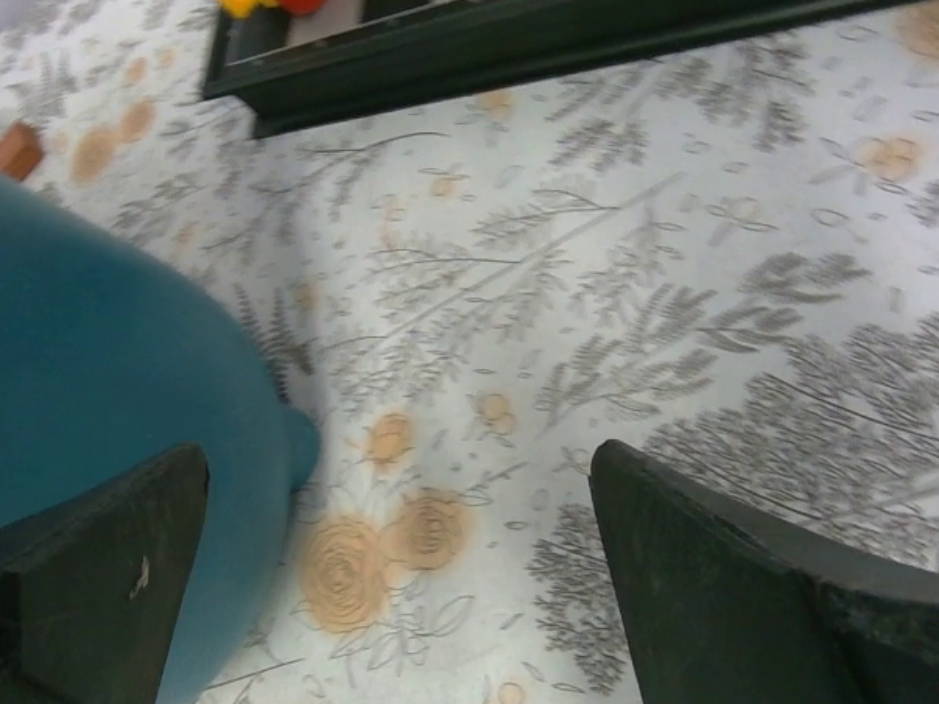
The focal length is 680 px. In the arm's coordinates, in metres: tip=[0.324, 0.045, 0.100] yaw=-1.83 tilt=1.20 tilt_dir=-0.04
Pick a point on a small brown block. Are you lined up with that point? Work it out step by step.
Small brown block: at (17, 154)
Where the gripper would land, going straight down: (543, 492)
Error right in the image ≈ -0.337 m
Error up in the image ≈ 0.234 m
Image right, in the arm's axes = (cos(yaw), sin(yaw)) = (cos(-1.83), sin(-1.83)) = (-0.256, -0.967)
Image up, in the arm's axes = (-sin(yaw), cos(yaw)) = (0.967, -0.256)
Move = error right × image right + error up × image up = -0.337 × (-0.256, -0.967) + 0.234 × (0.967, -0.256) = (0.313, 0.266) m
Goal = tip + move = (0.324, 0.045) + (0.313, 0.266) = (0.637, 0.311) m
Distance to move = √(0.313² + 0.266²) = 0.411 m
Lined up (within 0.02 m)? 0.411 ≥ 0.02, so no
